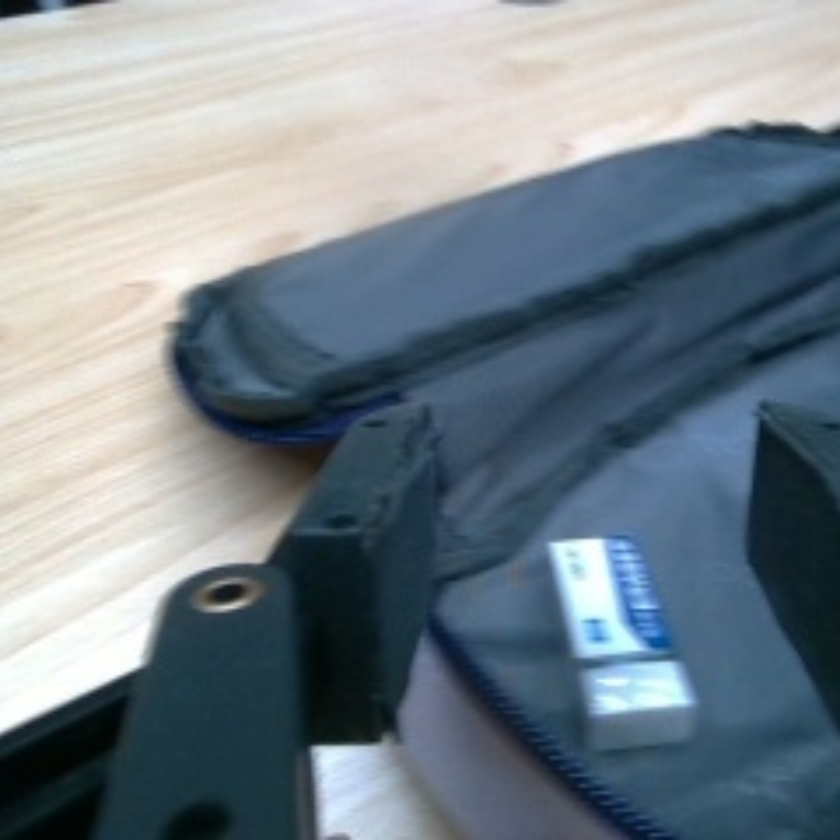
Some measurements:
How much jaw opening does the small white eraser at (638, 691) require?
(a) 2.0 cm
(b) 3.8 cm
a
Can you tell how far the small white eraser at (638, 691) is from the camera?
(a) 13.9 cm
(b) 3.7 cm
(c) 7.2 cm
a
